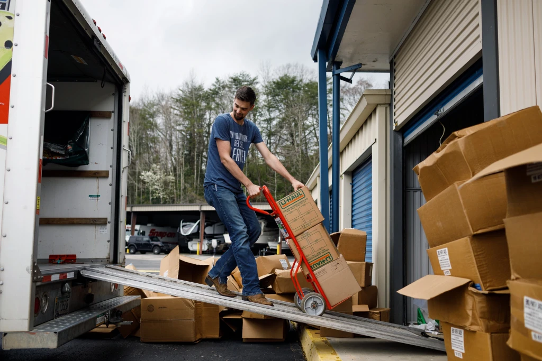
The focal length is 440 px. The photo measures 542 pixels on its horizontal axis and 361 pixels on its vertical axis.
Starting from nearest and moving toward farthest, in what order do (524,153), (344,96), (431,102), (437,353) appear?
(524,153)
(437,353)
(431,102)
(344,96)

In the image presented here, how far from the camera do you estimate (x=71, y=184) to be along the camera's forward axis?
16.1ft

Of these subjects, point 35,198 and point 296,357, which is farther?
point 296,357

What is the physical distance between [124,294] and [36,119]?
2992 mm

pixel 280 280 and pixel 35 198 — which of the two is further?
pixel 280 280

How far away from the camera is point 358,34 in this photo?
18.3ft

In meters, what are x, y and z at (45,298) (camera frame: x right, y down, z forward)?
(-1.63, 0.85, 3.14)

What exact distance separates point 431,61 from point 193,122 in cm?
4229

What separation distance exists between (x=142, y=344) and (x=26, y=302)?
210 centimetres

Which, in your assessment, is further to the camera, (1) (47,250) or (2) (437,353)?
(1) (47,250)

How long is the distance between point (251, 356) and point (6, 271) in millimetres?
2292

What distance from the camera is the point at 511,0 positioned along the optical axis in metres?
2.77

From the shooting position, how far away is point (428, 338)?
3607 mm

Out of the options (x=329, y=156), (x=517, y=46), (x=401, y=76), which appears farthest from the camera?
(x=329, y=156)

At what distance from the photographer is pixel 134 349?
4395 mm

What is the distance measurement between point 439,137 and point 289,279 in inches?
116

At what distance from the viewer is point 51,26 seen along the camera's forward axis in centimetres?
396

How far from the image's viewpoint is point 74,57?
4504 mm

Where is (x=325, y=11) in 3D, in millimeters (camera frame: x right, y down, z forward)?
(700, -2180, 5633)

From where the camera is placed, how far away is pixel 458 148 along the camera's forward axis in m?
2.27

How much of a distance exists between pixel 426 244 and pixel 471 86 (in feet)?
9.25

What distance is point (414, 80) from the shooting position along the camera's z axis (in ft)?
16.3

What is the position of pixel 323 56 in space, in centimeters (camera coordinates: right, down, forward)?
(83, -195, 686)
